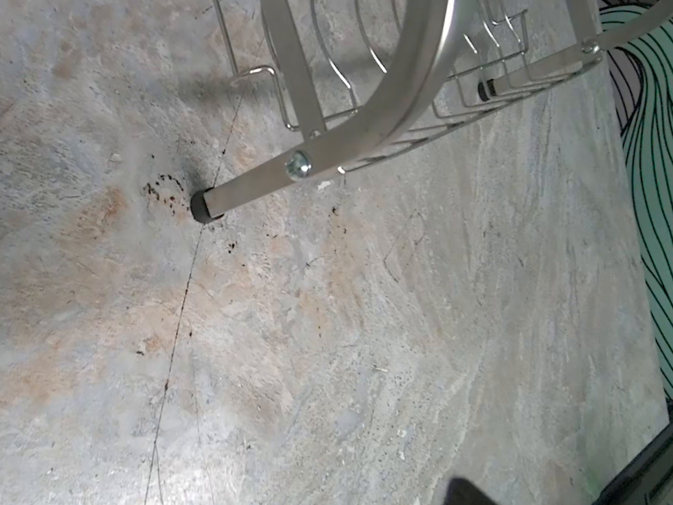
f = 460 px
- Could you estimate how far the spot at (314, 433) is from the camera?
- 267 mm from the camera.
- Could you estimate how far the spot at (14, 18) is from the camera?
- 164 mm from the camera.
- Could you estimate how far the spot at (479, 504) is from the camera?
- 95 mm from the camera.
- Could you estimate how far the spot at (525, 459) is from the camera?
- 431 mm from the camera.
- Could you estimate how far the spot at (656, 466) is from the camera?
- 624 mm from the camera.
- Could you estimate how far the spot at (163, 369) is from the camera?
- 203 mm from the camera.
